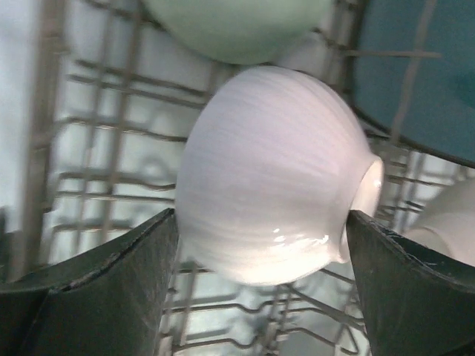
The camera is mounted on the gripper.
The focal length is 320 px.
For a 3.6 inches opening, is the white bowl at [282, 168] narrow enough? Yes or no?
yes
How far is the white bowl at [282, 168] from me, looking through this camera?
I'd say 12.2 centimetres.
